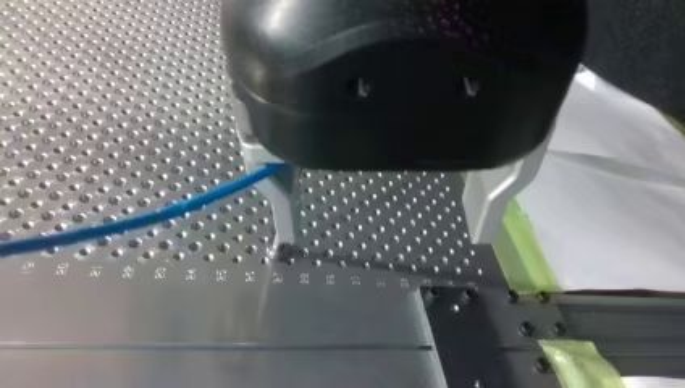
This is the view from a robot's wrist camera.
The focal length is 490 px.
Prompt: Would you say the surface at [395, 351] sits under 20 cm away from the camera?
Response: no

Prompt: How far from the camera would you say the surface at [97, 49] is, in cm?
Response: 50.0 cm

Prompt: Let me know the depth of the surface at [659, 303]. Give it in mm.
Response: 455 mm

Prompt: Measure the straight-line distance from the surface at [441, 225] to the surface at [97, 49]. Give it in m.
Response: 0.386 m

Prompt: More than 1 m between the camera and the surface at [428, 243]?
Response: no

